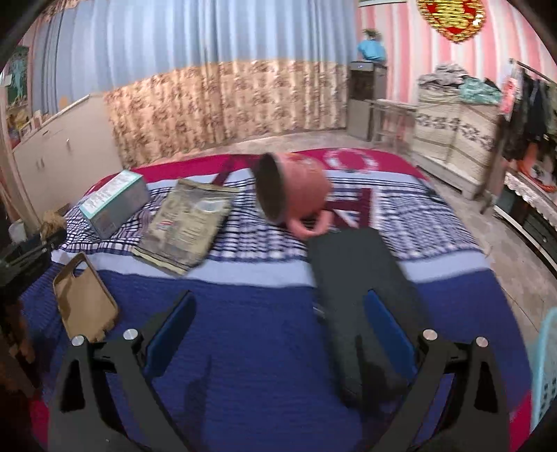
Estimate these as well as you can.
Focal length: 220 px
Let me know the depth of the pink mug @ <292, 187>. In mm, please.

201 mm

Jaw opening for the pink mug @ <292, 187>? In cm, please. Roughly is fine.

8 cm

